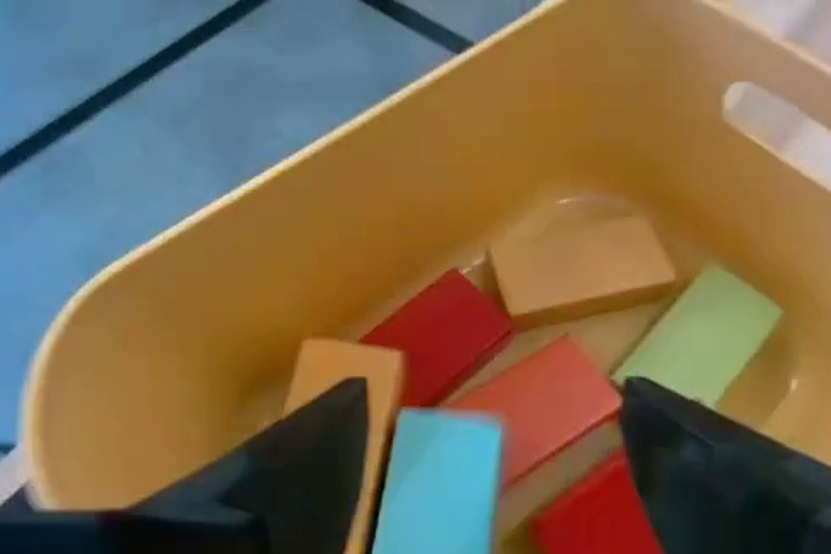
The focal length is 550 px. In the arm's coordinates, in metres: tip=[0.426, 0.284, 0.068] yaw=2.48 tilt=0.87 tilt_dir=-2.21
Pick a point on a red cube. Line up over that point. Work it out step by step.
Red cube: at (591, 531)
Spot straight below the gripper: (494, 454)
Offset right in the picture: about 0.026 m
Offset up in the picture: about -0.016 m
Picture right, in the arm's axes = (cos(yaw), sin(yaw)) = (cos(2.48), sin(2.48)) = (-0.789, 0.614)
Picture up, in the arm's axes = (-sin(yaw), cos(yaw)) = (-0.614, -0.789)
Move = offset right * picture right + offset up * picture up = 0.026 * (-0.789, 0.614) + (-0.016) * (-0.614, -0.789) = (-0.011, 0.029) m
New position = tip + move = (0.426, 0.284) + (-0.011, 0.029) = (0.415, 0.313) m
Length of the move = sqrt((-0.011)^2 + 0.029^2) = 0.031 m
Lined up to begin with (within 0.02 m)? 0.031 >= 0.02, so no
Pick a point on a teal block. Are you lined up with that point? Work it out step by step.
Teal block: at (437, 509)
Spot straight below the gripper: (494, 454)
Offset right in the picture: about -0.015 m
Offset up in the picture: about -0.014 m
Picture right, in the arm's axes = (cos(yaw), sin(yaw)) = (cos(2.48), sin(2.48)) = (-0.789, 0.614)
Picture up, in the arm's axes = (-sin(yaw), cos(yaw)) = (-0.614, -0.789)
Move = offset right * picture right + offset up * picture up = -0.015 * (-0.789, 0.614) + (-0.014) * (-0.614, -0.789) = (0.020, 0.002) m
New position = tip + move = (0.426, 0.284) + (0.020, 0.002) = (0.446, 0.286) m
Length of the move = sqrt(0.020^2 + 0.002^2) = 0.02010 m
Lined up (within 0.02 m)? 0.02010 >= 0.02, so no
